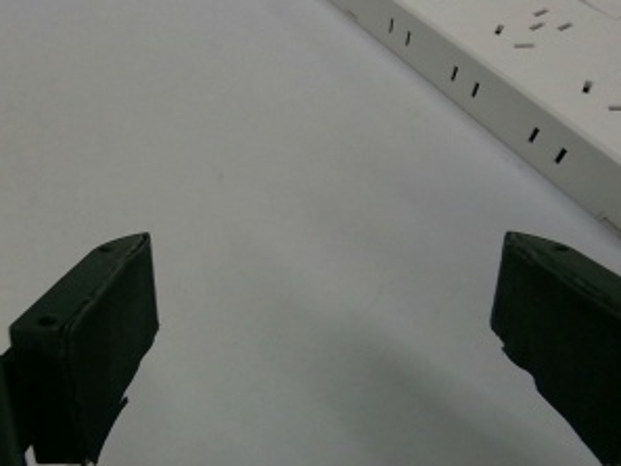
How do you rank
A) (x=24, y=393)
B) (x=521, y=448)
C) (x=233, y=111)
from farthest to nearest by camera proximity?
(x=233, y=111), (x=521, y=448), (x=24, y=393)

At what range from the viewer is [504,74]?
7.01 inches

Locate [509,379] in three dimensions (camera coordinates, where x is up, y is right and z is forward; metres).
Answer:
(-0.043, 0.058, 0.136)

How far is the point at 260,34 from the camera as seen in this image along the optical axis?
23.8 centimetres

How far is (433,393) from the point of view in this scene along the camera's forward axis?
13.4 cm

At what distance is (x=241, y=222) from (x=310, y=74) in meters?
0.092

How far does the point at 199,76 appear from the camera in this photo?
0.219 metres

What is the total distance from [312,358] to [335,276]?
29 mm

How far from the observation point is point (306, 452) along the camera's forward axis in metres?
0.125

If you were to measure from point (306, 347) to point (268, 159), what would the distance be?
0.267 feet

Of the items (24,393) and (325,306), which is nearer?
(24,393)

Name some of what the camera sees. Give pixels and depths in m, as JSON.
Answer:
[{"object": "power strip", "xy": [563, 72], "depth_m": 0.177}]

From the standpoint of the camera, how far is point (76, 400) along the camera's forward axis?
64 mm

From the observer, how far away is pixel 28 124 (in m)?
0.201

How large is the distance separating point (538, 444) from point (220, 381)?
0.090 m

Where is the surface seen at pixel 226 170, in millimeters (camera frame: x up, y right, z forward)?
(26, -34, 184)

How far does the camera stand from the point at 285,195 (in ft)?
0.577

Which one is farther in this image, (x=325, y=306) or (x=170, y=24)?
(x=170, y=24)
